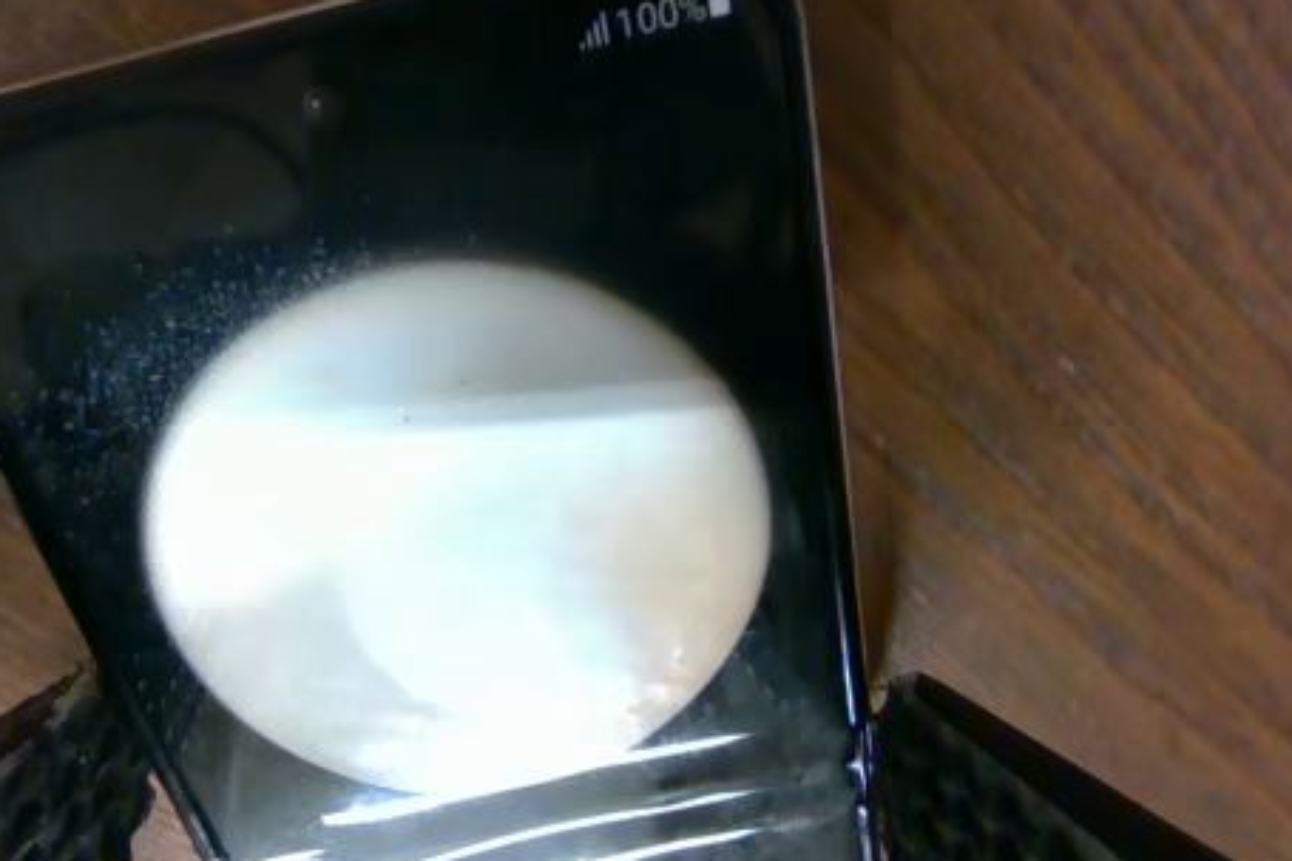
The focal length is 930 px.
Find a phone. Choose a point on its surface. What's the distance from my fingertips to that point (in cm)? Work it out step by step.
Where the fingertips would meet: pixel (520, 719), depth ≈ 9.5 cm
Phone: pixel (518, 117), depth ≈ 7.0 cm
Ahead = object depth - fingertip depth = 7.0 - 9.5 = -2.5 cm
Right of the fingertips ≈ 0.0 cm
Down from the fingertips ≈ -5.4 cm
Total distance = √(ahead² + right² + down²) = √((-2.5)² + 0.0² + (-5.4)²) = 6.0 cm
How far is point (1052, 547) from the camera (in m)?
0.100
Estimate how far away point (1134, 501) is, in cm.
9.9
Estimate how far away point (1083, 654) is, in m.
0.106
